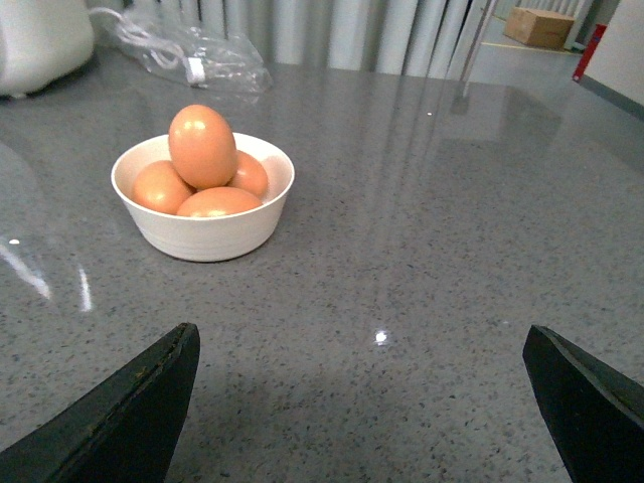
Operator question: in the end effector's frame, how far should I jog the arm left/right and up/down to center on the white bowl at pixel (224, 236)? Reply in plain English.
It's 6.8cm to the left and 4.8cm down.
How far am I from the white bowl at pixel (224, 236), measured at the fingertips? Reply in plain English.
Roughly 16.2cm.
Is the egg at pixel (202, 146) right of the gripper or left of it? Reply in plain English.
Left, judging by the image.
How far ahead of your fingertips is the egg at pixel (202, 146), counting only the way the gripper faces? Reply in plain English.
Still 16.9cm.
